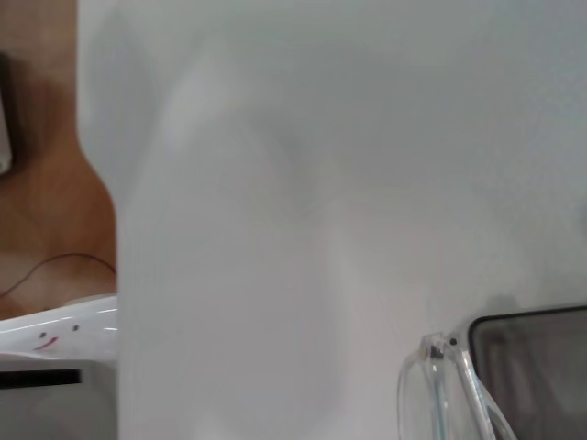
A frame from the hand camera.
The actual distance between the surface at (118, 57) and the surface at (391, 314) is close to 9.0 inches.
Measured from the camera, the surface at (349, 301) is 11.3 inches away.
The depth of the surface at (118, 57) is 13.7 inches.
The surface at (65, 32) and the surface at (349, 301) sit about 54.0 inches from each other.
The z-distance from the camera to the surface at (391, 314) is 11.1 inches.
